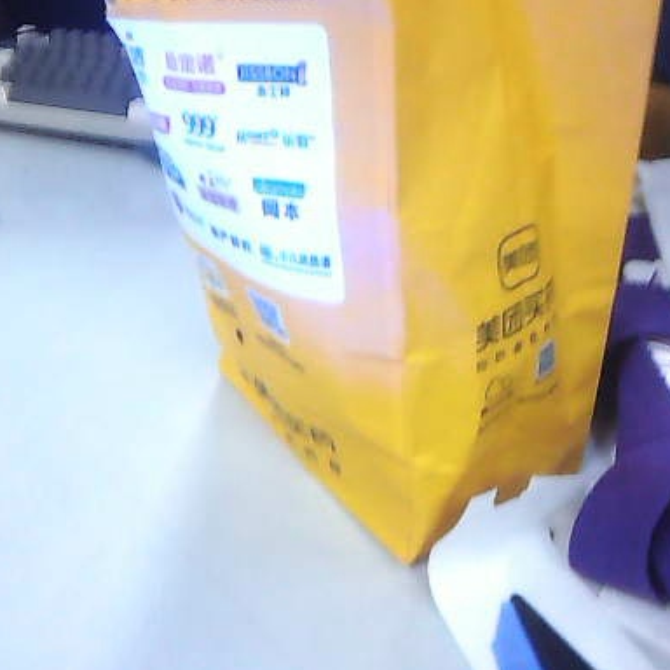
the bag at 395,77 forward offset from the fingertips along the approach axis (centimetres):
14.5
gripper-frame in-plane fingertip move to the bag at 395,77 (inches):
1.5 right, 0.9 up
